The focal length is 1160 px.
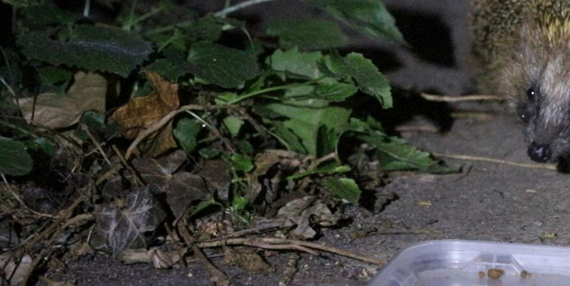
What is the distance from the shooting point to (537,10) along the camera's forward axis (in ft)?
13.3

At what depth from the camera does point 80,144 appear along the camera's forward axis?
3347mm

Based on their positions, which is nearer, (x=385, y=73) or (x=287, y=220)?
(x=287, y=220)

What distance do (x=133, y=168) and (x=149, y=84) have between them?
298mm

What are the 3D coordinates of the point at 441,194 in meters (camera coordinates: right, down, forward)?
(0.48, 0.16, 3.52)

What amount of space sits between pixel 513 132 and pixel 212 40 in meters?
1.15

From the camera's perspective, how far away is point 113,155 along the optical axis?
336cm

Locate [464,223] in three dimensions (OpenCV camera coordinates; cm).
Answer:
(51, 23, 331)

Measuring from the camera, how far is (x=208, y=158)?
11.3 ft

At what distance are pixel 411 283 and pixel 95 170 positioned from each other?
3.20ft

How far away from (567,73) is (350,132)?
0.77 m

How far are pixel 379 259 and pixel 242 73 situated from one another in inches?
27.3

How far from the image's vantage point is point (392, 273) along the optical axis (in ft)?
9.54

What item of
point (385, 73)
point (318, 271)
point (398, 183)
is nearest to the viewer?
point (318, 271)

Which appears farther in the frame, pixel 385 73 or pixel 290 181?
pixel 385 73

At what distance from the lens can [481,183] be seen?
361 cm

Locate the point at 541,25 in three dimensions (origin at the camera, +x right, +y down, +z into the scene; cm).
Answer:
(89, -41, 398)

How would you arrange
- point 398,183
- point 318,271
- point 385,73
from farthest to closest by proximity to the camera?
point 385,73, point 398,183, point 318,271

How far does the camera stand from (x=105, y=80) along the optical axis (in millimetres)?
3561

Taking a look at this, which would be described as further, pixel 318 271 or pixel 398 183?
pixel 398 183

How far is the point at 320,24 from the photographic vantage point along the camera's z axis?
3.65 metres

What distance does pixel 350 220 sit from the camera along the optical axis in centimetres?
334

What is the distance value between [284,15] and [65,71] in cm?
165
